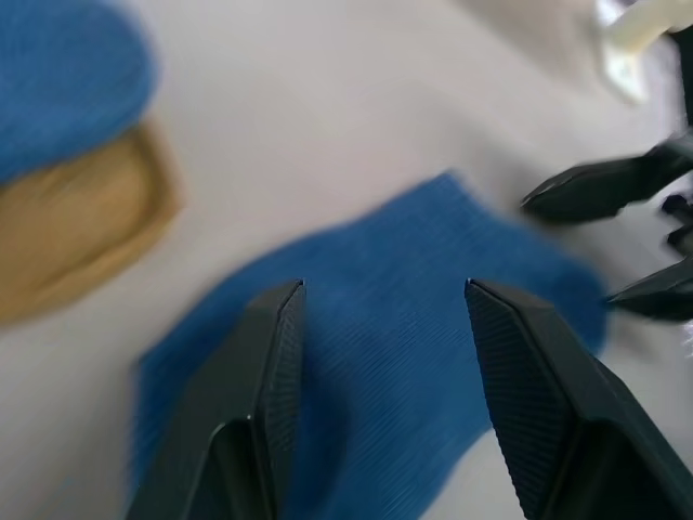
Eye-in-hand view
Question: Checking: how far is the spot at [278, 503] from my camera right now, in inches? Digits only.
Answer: 2.7

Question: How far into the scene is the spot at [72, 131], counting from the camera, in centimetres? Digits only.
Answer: 10.1

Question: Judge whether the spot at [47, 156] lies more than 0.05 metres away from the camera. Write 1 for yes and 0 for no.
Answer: 1

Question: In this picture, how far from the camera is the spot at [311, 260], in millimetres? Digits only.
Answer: 126

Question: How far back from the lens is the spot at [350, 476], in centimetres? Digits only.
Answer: 9.6

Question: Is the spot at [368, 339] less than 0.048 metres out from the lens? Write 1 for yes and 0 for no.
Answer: 0

